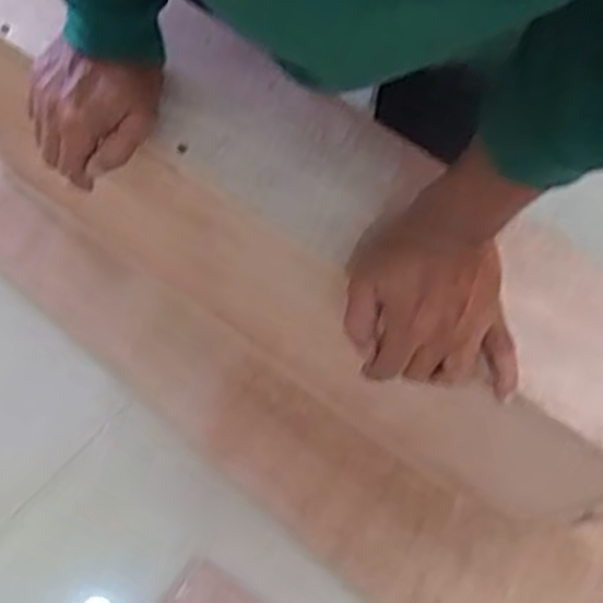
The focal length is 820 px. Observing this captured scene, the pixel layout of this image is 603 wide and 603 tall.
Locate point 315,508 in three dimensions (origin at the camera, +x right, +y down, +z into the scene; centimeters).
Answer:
(1.1, 20.1, 79.5)

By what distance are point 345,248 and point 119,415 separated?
1.077 ft

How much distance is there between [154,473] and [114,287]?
0.648 feet

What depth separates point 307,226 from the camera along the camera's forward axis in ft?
2.04

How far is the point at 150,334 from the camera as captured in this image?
2.679 ft

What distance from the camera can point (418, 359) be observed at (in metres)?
0.59

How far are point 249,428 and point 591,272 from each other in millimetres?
347

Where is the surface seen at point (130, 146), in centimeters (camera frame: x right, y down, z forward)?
(-13.0, -11.5, 61.6)

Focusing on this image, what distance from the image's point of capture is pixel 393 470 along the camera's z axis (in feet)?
2.67

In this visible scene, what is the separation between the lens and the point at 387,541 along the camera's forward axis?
795 millimetres

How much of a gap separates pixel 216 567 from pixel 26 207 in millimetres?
434

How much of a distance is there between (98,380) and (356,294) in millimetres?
353

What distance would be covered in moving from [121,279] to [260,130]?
0.28m

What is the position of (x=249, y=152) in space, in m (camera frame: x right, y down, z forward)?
(-0.042, -0.111, 0.637)

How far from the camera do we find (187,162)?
2.050 ft

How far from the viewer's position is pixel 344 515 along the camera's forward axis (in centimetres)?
79.6

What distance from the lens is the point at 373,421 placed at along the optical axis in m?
0.77

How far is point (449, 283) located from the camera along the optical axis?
57.7 centimetres

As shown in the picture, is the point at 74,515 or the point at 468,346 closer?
the point at 468,346
